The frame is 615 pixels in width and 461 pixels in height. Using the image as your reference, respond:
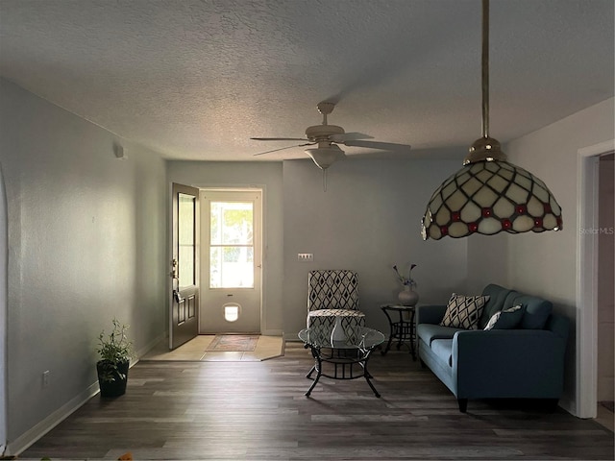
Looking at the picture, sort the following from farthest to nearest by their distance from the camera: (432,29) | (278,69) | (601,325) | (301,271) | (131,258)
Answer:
(301,271) > (131,258) > (601,325) > (278,69) > (432,29)

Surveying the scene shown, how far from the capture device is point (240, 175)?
6441mm

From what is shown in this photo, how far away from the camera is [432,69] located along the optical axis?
2736mm

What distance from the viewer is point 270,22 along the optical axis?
6.92 ft

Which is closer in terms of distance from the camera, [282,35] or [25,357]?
[282,35]

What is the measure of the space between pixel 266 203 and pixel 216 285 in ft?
4.94

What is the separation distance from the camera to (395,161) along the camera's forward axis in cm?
619

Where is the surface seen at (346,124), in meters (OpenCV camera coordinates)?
(0.35, -0.96, 4.12)

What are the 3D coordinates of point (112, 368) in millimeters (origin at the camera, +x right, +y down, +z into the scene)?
(-1733, 1228, 4055)

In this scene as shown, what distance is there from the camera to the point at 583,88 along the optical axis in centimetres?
311

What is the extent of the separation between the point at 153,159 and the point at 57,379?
3047 millimetres

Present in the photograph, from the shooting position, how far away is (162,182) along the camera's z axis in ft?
20.4

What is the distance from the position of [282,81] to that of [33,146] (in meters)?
1.83

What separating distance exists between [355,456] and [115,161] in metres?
3.53

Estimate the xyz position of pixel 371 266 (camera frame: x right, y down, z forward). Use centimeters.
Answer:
(87, 49, 618)

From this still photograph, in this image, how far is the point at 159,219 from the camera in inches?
239

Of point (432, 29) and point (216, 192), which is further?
point (216, 192)

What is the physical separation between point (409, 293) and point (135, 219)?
3.40 meters

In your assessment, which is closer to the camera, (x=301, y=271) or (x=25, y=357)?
(x=25, y=357)

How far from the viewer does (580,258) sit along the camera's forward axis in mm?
3646

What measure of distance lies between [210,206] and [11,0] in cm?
504

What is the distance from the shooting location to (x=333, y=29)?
7.15ft

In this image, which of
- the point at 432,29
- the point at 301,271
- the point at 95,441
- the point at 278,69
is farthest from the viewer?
the point at 301,271
